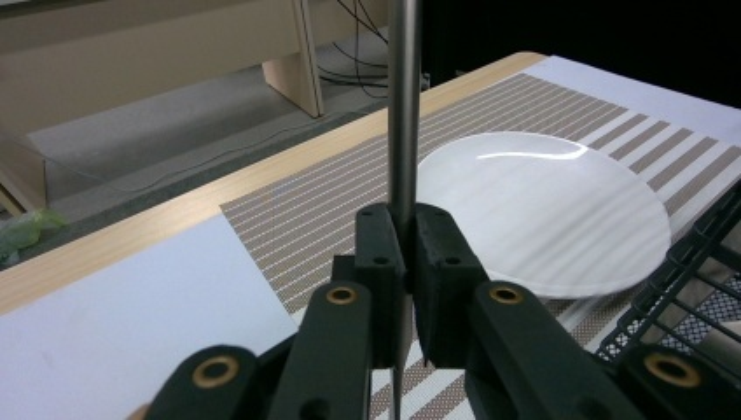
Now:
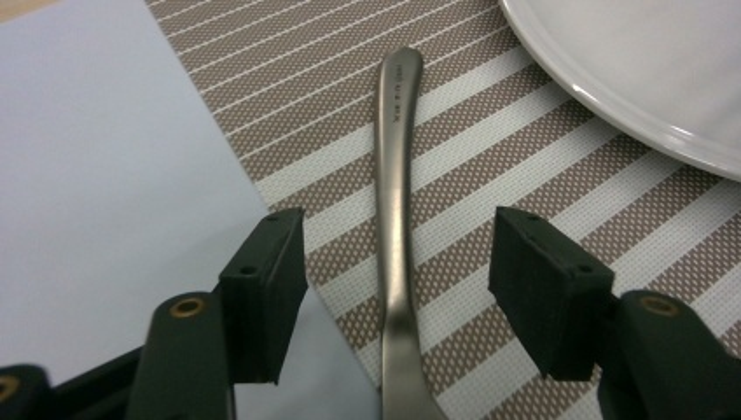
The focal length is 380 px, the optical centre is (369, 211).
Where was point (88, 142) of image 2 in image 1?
[204, 300]
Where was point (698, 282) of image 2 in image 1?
hidden
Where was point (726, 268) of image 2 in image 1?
hidden
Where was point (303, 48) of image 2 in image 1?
[314, 243]
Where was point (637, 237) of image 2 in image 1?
hidden
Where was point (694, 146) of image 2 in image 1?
[501, 278]
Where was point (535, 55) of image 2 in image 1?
hidden
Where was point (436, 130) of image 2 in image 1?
hidden
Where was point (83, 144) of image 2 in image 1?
[201, 301]
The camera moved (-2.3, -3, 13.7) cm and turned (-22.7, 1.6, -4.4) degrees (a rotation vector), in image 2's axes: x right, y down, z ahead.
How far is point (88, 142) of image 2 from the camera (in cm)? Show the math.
In image 1: (204, 300)
Lens distortion: small
Corrected for the turn = (204, 300) rotated by (22.7, -1.6, 4.4) degrees = (192, 134)
Disparity in x = 192 - 88 = 104 px
Pixels from centre = 192 - 369 = -177 px
Depth = (focal length * move right - pixels from centre * move ahead) / disparity = (380 * (-2.3) - (-177) * 13.7) / 104 = (-874 - (-2424.9)) / 104 = 1550.9 / 104 = 14.9 cm
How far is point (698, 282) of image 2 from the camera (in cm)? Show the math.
In image 1: hidden, so can't triangulate
Depth ≈ 12.2 cm
